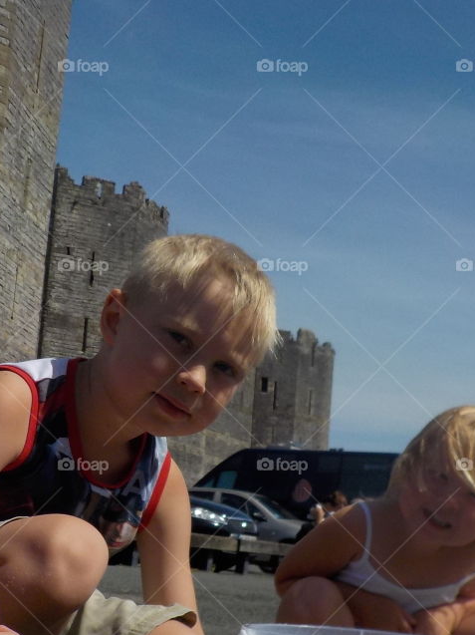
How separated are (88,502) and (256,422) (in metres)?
30.3

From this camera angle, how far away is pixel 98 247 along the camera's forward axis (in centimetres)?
2378

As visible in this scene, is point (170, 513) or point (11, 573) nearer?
point (11, 573)

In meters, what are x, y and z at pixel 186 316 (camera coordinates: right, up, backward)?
(-0.08, 0.00, -1.66)

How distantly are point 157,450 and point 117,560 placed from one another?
7098mm

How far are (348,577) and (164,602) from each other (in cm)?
49

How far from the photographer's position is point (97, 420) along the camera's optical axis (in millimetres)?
1718

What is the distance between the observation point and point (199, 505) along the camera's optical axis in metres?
12.3

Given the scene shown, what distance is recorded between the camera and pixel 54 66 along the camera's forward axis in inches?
738

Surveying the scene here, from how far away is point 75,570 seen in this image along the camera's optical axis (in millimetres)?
1478

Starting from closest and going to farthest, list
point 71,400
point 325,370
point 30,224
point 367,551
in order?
point 71,400 → point 367,551 → point 30,224 → point 325,370

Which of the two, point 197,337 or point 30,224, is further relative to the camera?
point 30,224

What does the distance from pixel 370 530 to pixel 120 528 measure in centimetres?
57

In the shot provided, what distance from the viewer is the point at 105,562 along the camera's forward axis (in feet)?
4.97

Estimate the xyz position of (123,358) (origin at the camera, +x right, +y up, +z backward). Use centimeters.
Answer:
(-17, -6, -168)

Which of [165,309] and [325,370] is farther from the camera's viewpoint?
[325,370]

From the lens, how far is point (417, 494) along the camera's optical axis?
6.64ft

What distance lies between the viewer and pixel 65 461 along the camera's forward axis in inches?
67.1

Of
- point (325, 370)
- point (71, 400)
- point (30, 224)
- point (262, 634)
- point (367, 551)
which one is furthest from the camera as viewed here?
point (325, 370)

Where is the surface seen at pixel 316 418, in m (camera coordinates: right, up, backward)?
(2.20, -2.81, -30.94)

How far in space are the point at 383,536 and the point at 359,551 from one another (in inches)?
2.4

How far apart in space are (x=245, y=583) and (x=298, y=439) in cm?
2101

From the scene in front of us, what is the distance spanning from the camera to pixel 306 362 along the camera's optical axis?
32.4 metres
